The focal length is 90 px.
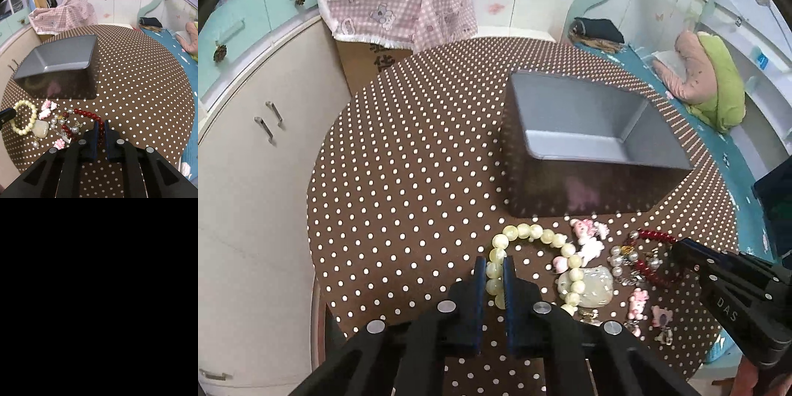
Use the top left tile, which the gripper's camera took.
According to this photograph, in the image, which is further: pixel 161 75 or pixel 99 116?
pixel 161 75

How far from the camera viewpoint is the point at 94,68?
0.124m

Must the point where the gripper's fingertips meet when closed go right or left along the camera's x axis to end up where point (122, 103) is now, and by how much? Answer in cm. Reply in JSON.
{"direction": "right", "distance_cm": 3.4}

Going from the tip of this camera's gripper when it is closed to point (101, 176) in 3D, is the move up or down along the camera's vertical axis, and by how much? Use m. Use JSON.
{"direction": "down", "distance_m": 0.066}

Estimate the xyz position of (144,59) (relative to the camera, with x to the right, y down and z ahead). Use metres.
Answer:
(0.110, -0.097, 0.196)

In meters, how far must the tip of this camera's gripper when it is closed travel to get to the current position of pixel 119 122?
0.028

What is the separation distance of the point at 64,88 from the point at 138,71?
0.478 feet

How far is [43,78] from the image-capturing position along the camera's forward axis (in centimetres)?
10.9

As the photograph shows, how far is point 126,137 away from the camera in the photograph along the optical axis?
12.1 centimetres

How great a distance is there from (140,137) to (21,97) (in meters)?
0.267

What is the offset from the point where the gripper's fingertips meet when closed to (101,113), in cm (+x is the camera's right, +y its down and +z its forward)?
(0.0, -1.8, 1.4)

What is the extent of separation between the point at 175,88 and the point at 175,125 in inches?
3.24

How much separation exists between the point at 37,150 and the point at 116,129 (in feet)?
0.457

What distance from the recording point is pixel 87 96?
0.148 meters

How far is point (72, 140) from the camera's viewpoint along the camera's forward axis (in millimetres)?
125

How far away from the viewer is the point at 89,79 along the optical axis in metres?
0.113

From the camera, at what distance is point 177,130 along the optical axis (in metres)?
0.112

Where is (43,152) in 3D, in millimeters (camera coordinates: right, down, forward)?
(-93, 87, 116)

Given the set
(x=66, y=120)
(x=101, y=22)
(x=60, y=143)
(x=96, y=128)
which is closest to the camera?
(x=96, y=128)

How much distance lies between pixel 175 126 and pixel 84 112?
0.512 feet

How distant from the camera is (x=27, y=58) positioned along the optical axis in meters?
0.139

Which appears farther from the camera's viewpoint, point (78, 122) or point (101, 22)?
point (101, 22)

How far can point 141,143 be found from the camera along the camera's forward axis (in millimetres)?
114

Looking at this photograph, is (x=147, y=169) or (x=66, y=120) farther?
(x=66, y=120)

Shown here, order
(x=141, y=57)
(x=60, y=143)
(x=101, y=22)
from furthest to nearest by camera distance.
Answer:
1. (x=101, y=22)
2. (x=141, y=57)
3. (x=60, y=143)

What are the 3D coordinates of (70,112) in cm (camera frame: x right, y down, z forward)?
(-4.6, 2.1, 14.6)

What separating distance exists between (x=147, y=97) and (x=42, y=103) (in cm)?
19.5
